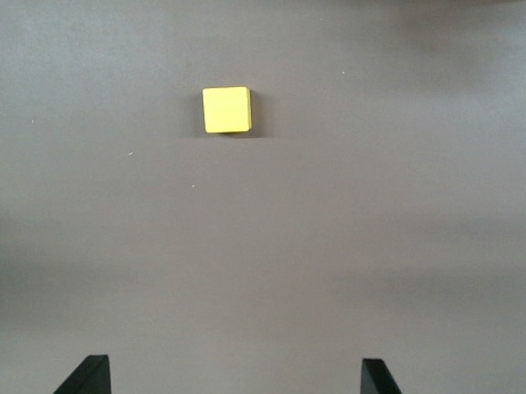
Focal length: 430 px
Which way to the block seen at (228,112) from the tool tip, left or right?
left
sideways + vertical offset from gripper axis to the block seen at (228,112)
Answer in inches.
1 in left, then 5 in up
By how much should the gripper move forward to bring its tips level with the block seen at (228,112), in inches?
about 13 in
